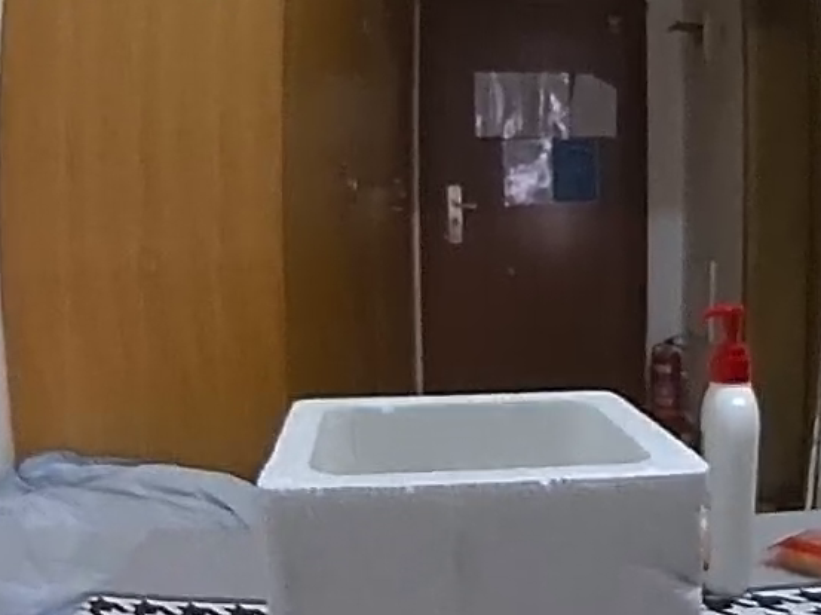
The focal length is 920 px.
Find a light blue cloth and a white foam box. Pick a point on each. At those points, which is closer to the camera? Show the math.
Light blue cloth: pixel (48, 532), depth: about 131.0 cm
White foam box: pixel (484, 593), depth: about 34.6 cm
Compare the depths: 34.6 < 131.0
Closer: white foam box
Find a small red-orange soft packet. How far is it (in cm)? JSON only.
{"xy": [815, 553], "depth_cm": 64.1}
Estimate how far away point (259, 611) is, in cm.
58.7
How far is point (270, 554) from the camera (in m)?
0.332
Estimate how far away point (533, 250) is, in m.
4.104
